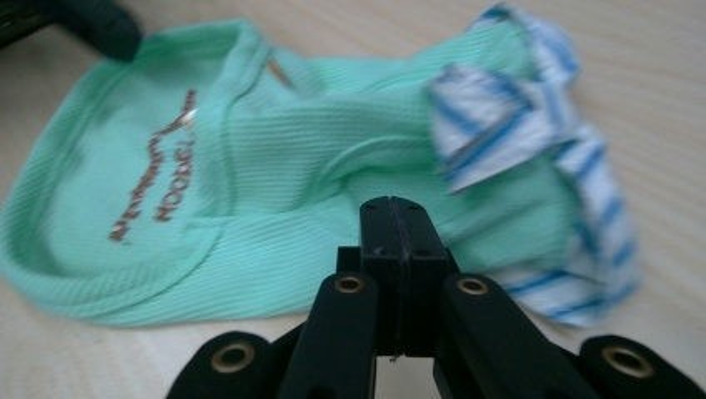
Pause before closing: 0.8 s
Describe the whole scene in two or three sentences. A mint-green garment with reddish-brown lettering inside its neck opening lies on a pale, wood-like surface, with blue-and-white striped fabric at its right end. A black gripper with brass-coloured rings at its joints reaches in from the bottom of the view. Part of another dark object shows in the top left corner.
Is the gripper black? Yes, it is black.
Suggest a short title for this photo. Gripper Above Crumpled Clothing
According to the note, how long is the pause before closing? The pause before closing is 0.8 s.
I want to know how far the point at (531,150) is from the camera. 4.3 in
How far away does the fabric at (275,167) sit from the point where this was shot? 5.7 in
